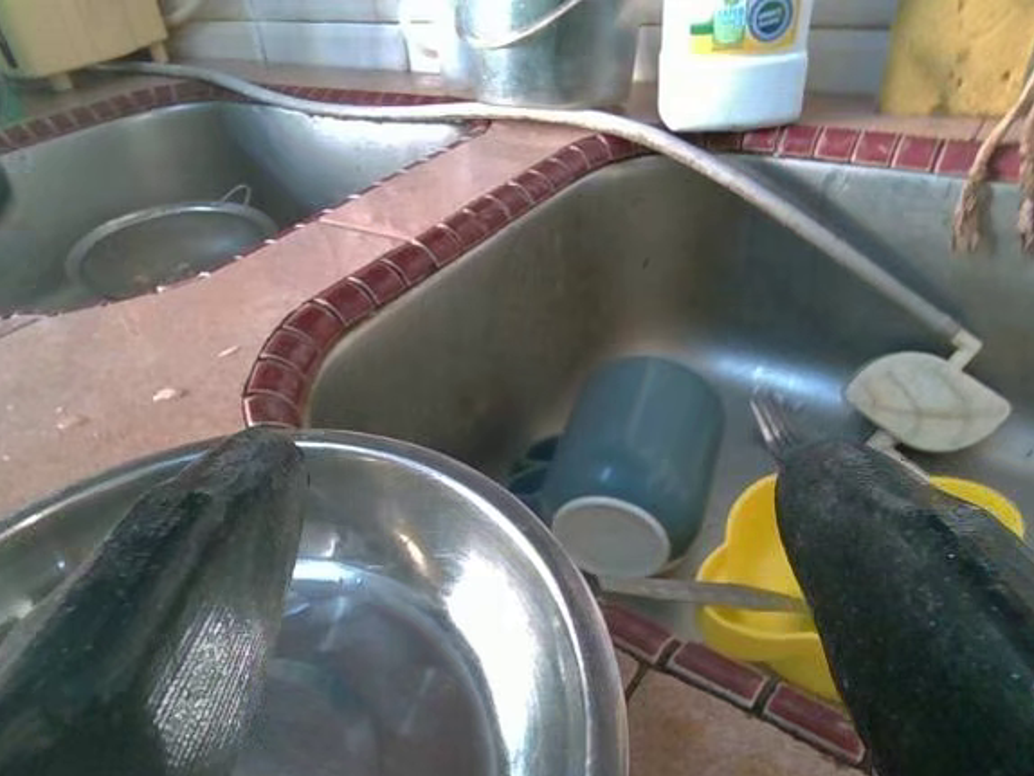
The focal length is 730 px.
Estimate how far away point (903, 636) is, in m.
0.072
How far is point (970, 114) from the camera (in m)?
0.385
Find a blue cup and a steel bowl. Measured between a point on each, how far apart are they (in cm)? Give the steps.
Blue cup: pixel (631, 472), depth ≈ 33.7 cm
Steel bowl: pixel (444, 715), depth ≈ 14.1 cm
Gap across the image ≈ 7.9 cm
Depth gap = 33.7 − 14.1 = 19.6 cm
Total distance = √(gap across the image² + depth gap²) = √(7.9² + 19.6²) = 21.1 cm
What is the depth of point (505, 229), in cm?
36.3
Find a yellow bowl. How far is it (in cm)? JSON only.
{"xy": [779, 640], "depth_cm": 27.5}
